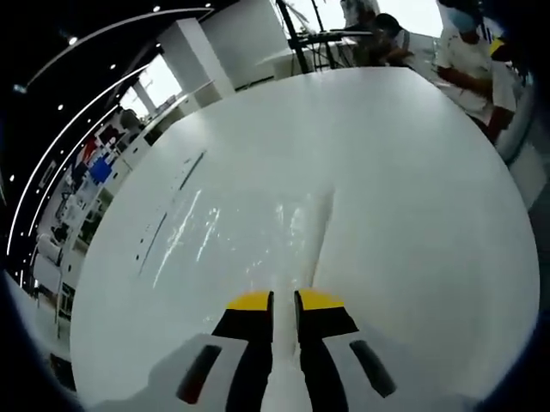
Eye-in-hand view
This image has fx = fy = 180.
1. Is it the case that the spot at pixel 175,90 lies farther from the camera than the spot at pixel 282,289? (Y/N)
Y
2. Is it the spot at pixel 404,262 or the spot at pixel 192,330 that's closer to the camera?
the spot at pixel 404,262
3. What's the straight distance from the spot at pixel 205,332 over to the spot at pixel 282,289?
about 3.5 inches
